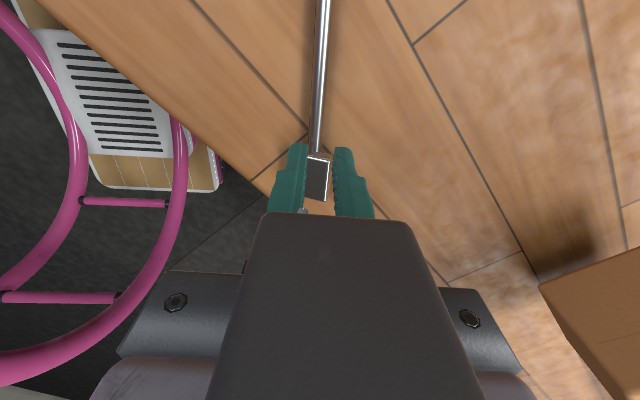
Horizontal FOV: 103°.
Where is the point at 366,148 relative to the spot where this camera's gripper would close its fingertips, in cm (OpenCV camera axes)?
(5.5, -3.3, 13.6)

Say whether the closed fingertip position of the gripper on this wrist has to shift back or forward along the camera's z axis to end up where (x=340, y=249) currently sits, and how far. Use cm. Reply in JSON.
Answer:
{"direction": "back", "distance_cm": 12.2}

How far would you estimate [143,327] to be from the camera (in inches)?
2.01

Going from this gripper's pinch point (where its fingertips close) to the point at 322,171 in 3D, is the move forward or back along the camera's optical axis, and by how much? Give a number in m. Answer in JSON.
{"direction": "forward", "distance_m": 0.118}

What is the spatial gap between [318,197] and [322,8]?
0.18 m

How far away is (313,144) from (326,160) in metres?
0.02

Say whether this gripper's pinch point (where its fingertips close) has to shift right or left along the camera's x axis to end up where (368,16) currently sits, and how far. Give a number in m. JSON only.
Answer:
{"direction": "right", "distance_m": 0.043}

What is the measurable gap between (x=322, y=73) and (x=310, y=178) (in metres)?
0.11

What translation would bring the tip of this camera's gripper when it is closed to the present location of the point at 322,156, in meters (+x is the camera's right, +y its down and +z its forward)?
(0.003, -0.020, 0.113)

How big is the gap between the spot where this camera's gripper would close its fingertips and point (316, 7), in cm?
14.3

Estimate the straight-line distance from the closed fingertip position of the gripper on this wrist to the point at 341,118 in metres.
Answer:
0.13

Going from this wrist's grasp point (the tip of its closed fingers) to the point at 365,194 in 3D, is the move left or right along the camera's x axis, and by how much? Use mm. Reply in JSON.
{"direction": "right", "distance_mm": 21}

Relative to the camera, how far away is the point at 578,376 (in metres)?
0.71

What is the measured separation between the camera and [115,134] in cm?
86.9

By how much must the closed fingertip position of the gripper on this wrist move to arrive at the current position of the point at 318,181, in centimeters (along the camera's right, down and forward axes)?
(-0.2, 0.7, 12.7)

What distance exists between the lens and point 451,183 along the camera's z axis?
33.2cm

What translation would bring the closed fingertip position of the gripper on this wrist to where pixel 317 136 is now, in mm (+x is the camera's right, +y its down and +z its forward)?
(-3, -41, 110)

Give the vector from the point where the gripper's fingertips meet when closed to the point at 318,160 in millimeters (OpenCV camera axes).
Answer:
(-2, -15, 113)

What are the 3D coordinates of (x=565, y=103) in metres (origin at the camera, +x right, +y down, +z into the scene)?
(0.266, -0.104, 0.274)

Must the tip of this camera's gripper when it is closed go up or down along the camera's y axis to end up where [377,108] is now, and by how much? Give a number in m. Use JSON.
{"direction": "up", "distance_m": 0.071}
